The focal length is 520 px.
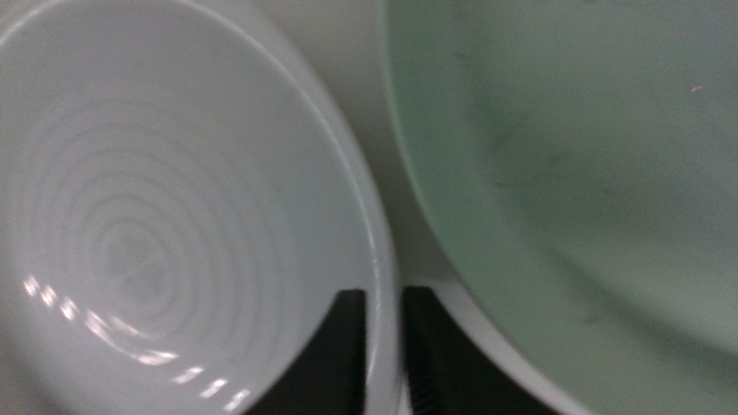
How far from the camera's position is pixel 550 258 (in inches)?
4.78

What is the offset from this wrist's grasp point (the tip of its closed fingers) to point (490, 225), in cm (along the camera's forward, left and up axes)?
(0.6, -2.4, 2.8)

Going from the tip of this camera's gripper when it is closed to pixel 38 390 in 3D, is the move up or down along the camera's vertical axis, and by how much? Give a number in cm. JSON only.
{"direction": "down", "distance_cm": 3.0}

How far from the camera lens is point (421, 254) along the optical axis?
0.430 ft

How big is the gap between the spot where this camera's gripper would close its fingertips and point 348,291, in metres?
0.017

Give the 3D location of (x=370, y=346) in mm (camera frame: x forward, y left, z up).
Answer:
(135, -2, -35)

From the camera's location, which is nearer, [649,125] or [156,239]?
[649,125]

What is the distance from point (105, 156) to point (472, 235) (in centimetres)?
10.6

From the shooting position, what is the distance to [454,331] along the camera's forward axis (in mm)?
95

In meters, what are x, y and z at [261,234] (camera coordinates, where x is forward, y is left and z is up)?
(0.138, 0.027, -0.006)

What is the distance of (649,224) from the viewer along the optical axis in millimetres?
113

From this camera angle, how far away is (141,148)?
5.75 inches

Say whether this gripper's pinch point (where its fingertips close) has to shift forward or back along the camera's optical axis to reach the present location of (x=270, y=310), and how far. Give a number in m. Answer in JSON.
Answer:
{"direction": "forward", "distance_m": 0.022}

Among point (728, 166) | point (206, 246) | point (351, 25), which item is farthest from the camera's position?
point (206, 246)

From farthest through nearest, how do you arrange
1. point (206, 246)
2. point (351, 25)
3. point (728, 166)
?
point (206, 246) > point (351, 25) > point (728, 166)

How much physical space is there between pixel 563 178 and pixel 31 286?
0.545 ft

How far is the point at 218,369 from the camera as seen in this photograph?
15.2 centimetres

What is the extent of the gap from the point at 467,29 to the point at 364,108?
3.0 centimetres

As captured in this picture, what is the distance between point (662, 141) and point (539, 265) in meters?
0.037

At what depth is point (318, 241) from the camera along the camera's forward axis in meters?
0.132

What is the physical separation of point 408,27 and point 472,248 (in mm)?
55

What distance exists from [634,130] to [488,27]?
3.9 centimetres

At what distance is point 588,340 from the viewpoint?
12.0cm

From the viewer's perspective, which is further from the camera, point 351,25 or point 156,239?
point 156,239

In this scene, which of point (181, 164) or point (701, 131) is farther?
point (181, 164)

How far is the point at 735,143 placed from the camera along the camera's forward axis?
0.102 metres

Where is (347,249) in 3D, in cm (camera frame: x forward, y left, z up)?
(12.9, 0.3, -1.0)
